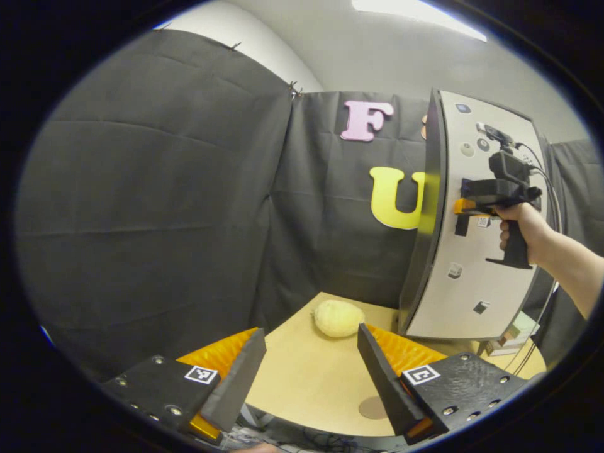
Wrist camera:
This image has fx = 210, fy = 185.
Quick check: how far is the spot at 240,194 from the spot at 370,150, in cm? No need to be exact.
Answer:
71 cm
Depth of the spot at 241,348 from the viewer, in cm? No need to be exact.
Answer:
11 cm
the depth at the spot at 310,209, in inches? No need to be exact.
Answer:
40 in
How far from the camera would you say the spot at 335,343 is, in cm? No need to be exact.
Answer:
57 cm
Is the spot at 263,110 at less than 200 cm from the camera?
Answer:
yes
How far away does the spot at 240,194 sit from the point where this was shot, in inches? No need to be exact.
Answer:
35 in
